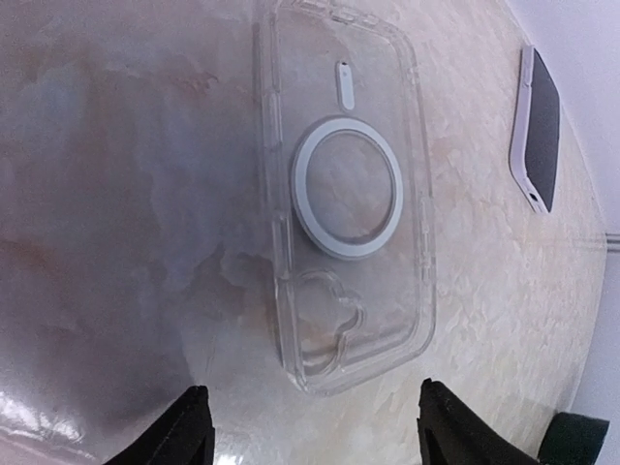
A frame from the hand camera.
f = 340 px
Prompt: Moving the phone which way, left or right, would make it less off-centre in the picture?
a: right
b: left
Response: b: left

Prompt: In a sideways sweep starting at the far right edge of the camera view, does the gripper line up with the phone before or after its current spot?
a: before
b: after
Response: a: before

